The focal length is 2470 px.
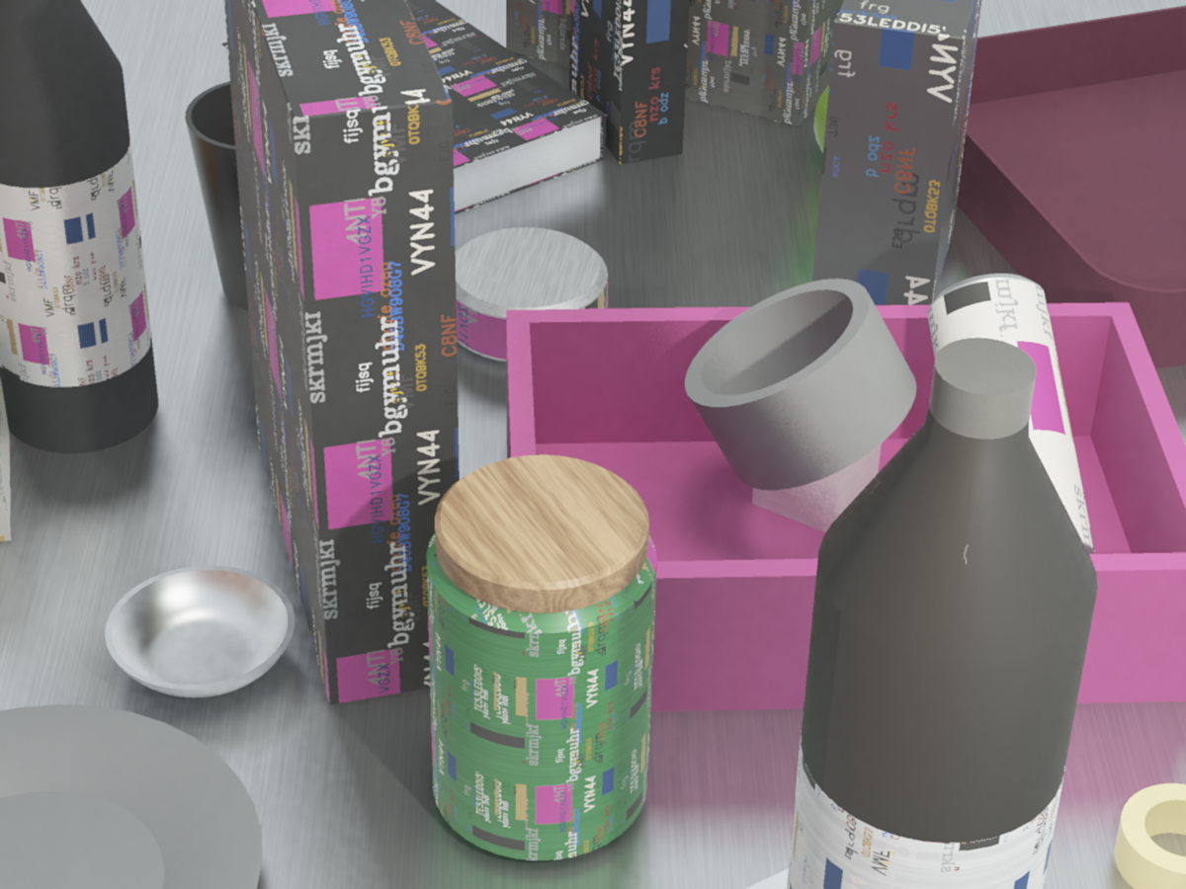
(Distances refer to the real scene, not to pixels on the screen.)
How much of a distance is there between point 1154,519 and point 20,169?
0.533 m

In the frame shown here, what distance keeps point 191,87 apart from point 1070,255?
549 millimetres

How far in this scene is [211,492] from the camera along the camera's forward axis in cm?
117.9

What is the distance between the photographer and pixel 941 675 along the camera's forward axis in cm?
74.7

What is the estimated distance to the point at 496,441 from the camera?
3.987 feet

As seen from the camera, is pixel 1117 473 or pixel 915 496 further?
pixel 1117 473

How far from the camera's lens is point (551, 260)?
128.3 cm

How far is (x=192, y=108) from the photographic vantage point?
1.263 metres

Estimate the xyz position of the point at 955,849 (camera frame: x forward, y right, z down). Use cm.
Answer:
(79.2, 11.6, 13.0)

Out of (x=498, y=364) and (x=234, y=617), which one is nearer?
(x=234, y=617)

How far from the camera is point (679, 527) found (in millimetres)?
1158

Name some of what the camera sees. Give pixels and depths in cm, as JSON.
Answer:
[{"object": "box", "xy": [894, 144], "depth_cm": 125.7}, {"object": "jar", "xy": [541, 656], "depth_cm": 91.8}]

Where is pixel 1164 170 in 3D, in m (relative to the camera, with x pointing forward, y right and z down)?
(1.431, 0.332, -0.159)

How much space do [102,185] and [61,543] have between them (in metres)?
0.167

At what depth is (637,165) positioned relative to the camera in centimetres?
143.1

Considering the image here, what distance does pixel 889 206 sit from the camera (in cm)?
127.9

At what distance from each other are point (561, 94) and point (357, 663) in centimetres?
49.2

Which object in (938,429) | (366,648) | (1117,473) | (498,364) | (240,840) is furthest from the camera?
(498,364)
